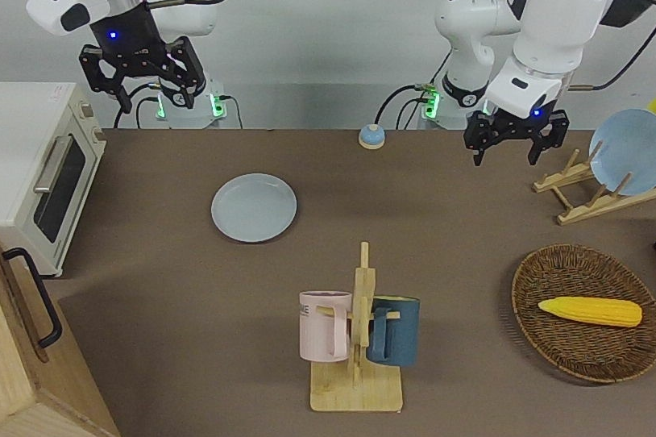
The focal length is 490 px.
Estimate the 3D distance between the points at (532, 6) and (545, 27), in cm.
3.1
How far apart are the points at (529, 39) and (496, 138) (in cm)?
17.7
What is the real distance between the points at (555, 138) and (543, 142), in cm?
1.8
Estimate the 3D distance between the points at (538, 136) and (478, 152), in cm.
9.4
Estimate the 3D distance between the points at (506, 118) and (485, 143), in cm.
6.2
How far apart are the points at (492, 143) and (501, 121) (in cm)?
4.2
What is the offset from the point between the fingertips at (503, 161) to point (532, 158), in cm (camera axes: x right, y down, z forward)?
4.3, -0.4, -1.5
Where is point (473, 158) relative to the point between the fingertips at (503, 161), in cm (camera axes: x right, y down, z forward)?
-5.6, -0.3, -1.8
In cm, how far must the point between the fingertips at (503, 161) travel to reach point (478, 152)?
5.9
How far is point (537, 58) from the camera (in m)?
0.63
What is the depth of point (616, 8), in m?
0.64
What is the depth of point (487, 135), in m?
0.79
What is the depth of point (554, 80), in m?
0.64
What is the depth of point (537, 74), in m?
0.64
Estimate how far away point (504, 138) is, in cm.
76.9
